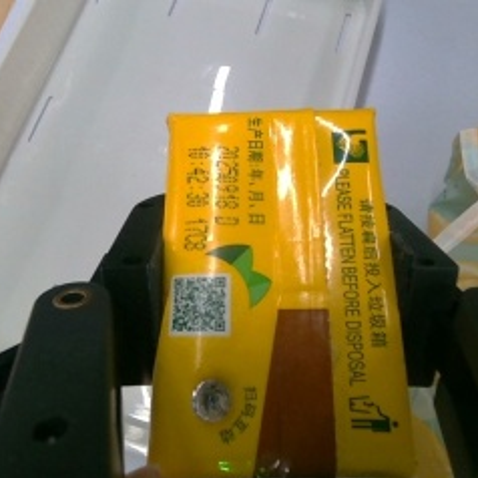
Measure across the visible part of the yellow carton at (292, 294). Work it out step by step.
Actual size ≈ 4.5 cm
Edge pixels: (167, 294), (394, 294)
Size in pixels = 394 - 167 = 227 px
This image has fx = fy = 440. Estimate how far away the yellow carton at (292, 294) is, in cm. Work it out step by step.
Distance = focal length · actual size / size in pixels = 440 · 4.5 / 227 = 8.7 cm
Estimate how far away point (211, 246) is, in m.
0.09
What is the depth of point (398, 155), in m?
0.26
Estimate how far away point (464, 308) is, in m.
0.07
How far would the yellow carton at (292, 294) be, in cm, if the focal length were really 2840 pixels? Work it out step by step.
Distance = focal length · actual size / size in pixels = 2840 · 4.5 / 227 = 56.3 cm
